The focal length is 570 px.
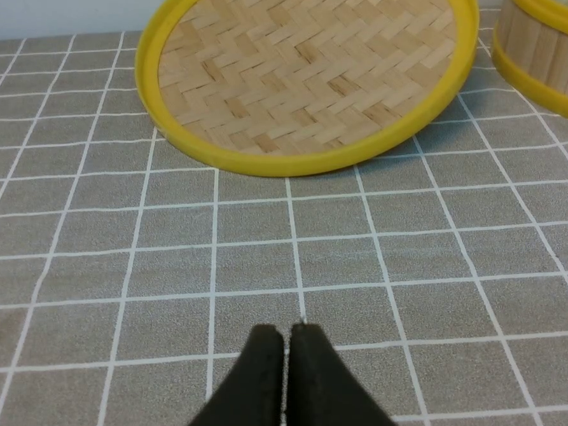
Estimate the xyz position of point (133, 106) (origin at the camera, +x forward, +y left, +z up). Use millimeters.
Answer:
(458, 120, 85)

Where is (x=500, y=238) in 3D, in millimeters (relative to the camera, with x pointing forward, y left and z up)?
(337, -126, -15)

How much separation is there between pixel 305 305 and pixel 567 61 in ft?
0.885

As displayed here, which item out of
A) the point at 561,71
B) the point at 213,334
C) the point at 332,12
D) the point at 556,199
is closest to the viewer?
the point at 213,334

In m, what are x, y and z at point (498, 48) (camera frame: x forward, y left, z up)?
(0.485, -0.178, 0.137)

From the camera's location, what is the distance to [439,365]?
272 millimetres

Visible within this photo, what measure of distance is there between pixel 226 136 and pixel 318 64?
0.315ft

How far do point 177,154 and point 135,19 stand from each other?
0.726 ft

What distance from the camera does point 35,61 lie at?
51.8cm

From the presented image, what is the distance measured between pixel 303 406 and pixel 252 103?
0.346m

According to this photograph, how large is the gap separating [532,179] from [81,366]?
0.294 metres

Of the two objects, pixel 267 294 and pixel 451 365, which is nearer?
pixel 451 365

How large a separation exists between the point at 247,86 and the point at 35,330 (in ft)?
0.744

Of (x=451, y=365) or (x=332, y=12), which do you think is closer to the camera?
(x=451, y=365)

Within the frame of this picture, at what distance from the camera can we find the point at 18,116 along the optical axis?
44.7cm

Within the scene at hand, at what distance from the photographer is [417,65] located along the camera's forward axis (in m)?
0.416

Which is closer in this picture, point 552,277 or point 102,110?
point 552,277

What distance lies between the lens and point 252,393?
86 millimetres

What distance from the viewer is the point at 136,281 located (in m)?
0.314

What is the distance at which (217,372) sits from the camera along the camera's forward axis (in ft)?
0.887

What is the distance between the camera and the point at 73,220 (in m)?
0.355

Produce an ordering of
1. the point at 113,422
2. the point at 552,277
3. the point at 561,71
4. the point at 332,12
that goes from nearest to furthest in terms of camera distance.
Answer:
the point at 113,422 < the point at 552,277 < the point at 561,71 < the point at 332,12

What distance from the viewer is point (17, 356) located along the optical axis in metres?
0.279
